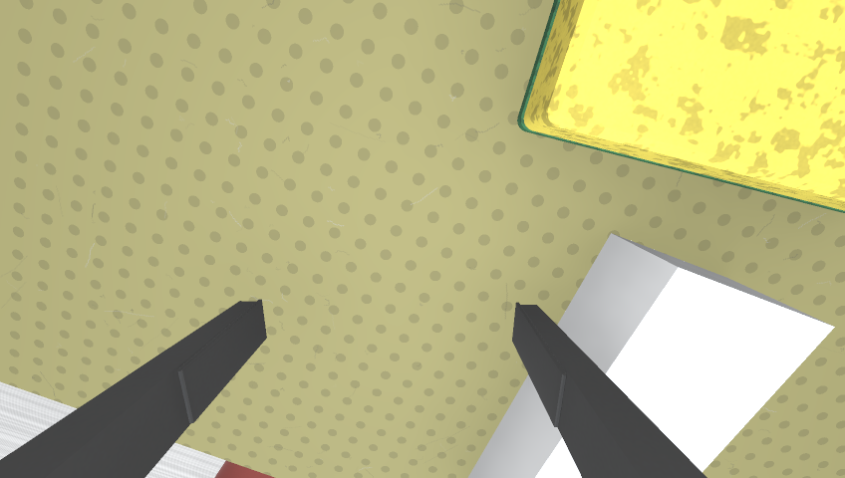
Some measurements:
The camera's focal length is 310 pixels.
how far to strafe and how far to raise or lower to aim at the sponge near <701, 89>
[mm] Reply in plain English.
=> To aim the arm at the sponge near <701, 89>, jog it 67 millimetres right and 65 millimetres up.
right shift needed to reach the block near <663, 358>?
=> yes
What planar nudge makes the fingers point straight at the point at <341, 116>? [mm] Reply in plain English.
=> Aiming the tool tip at the point at <341, 116> without moving forward requires 14 millimetres left and 64 millimetres up.
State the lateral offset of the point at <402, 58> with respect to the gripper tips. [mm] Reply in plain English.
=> The lateral offset of the point at <402, 58> from the gripper fingertips is 5 millimetres right.
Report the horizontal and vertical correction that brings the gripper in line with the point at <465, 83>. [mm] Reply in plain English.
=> To aim the arm at the point at <465, 83>, jog it 23 millimetres right and 73 millimetres up.
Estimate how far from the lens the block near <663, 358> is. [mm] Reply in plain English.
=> The block near <663, 358> has a depth from the camera of 81 millimetres.
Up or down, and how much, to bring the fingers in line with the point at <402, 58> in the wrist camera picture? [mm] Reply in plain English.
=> To line the gripper up with the point at <402, 58> in its own frame, it must move 79 millimetres up.
